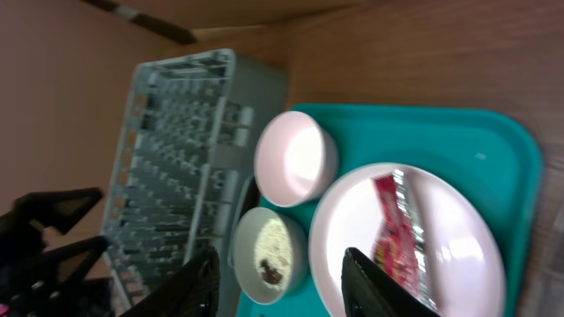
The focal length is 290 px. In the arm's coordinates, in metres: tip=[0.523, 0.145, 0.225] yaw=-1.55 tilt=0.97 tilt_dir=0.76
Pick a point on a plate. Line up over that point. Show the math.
Plate: at (467, 276)
Spot straight below the gripper: (458, 238)
Error right in the image ~ 0.003 m
Error up in the image ~ -0.031 m
Image right, in the arm's axes = (cos(yaw), sin(yaw)) = (cos(-1.55), sin(-1.55)) = (0.021, -1.000)
Image up, in the arm's axes = (-sin(yaw), cos(yaw)) = (1.000, 0.021)
Move = error right * image right + error up * image up = 0.003 * (0.021, -1.000) + (-0.031) * (1.000, 0.021) = (-0.031, -0.004) m
New position = tip + move = (0.523, 0.145) + (-0.031, -0.004) = (0.492, 0.141) m
Distance to move = sqrt((-0.031)**2 + (-0.004)**2) = 0.031 m
Already lined up (within 0.02 m)? 0.031 >= 0.02, so no
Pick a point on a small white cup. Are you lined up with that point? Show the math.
Small white cup: at (296, 155)
Spot straight below the gripper: (458, 238)
Error right in the image ~ -0.188 m
Error up in the image ~ 0.106 m
Image right, in the arm's axes = (cos(yaw), sin(yaw)) = (cos(-1.55), sin(-1.55)) = (0.021, -1.000)
Image up, in the arm's axes = (-sin(yaw), cos(yaw)) = (1.000, 0.021)
Move = error right * image right + error up * image up = -0.188 * (0.021, -1.000) + 0.106 * (1.000, 0.021) = (0.102, 0.190) m
New position = tip + move = (0.523, 0.145) + (0.102, 0.190) = (0.625, 0.335) m
Distance to move = sqrt(0.102**2 + 0.190**2) = 0.216 m
Lined up (within 0.02 m)? 0.216 >= 0.02, so no
